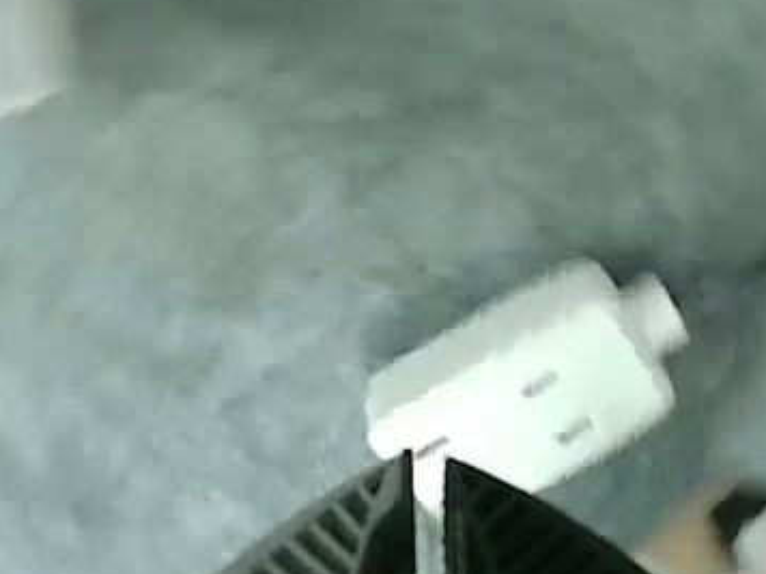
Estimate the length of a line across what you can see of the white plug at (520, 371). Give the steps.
Actual span ≈ 3.3 cm
Edge pixels: (486, 306), (573, 472)
Span in pixels = √((573 − 486)² + (472 − 306)²) = 187 px
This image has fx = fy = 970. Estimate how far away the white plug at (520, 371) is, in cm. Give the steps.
Distance from the camera = focal length × actual span / span in pixels = 970 × 3.3 / 187 = 17.1 cm
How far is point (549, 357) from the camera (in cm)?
16.2
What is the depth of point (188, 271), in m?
0.167
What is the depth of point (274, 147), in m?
0.159
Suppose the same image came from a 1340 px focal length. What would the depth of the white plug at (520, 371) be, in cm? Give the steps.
Distance from the camera = focal length × actual span / span in pixels = 1340 × 3.3 / 187 = 23.6 cm
